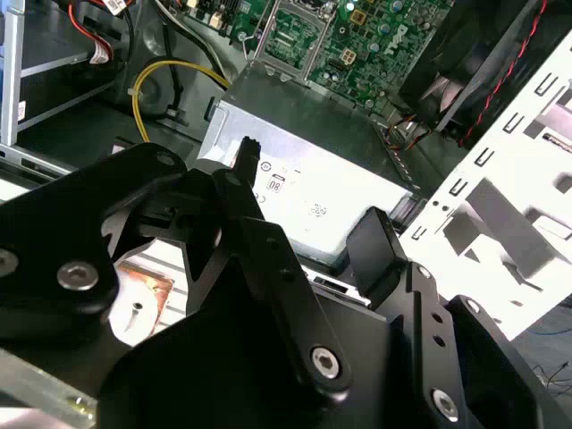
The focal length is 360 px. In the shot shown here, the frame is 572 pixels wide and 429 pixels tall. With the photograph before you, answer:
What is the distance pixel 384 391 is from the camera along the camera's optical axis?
0.07 m

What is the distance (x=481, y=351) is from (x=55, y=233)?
4.39 inches

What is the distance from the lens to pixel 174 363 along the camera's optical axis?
5.9cm

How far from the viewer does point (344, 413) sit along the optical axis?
2.54 inches

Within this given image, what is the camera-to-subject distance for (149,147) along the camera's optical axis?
107 mm

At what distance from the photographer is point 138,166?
0.10 m

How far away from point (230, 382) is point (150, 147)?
0.07 meters

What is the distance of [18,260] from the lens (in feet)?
0.20

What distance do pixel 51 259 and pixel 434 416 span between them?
2.93 inches

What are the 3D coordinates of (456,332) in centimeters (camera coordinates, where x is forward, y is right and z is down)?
(11.0, 5.4, 3.8)

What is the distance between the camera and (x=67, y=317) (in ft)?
0.19

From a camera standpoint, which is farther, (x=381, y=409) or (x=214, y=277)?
(x=214, y=277)

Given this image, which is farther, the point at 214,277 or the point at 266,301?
the point at 214,277

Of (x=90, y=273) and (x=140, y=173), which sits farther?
(x=140, y=173)

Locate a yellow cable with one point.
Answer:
[136, 105]

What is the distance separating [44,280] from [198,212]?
0.158 ft

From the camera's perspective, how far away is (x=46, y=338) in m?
0.06

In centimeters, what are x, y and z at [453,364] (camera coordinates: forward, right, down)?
(8.1, 3.9, 3.5)
